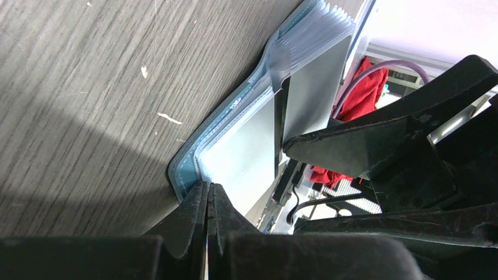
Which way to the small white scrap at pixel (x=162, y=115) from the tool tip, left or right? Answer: left
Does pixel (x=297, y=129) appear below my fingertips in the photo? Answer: no
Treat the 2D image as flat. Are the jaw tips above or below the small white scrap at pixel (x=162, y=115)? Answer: below
